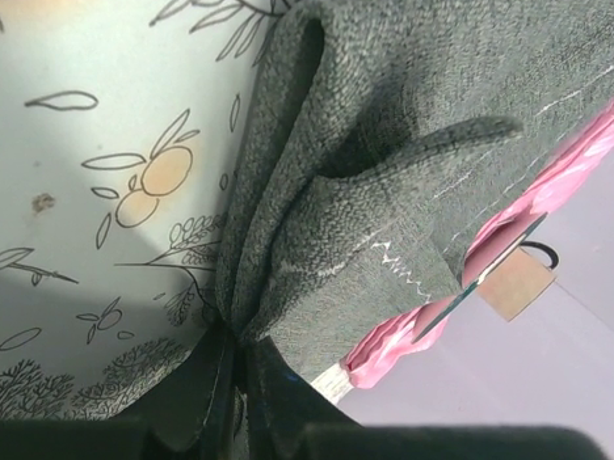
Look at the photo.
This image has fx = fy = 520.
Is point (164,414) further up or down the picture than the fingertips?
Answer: down
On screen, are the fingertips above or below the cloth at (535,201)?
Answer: below
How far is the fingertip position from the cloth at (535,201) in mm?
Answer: 442
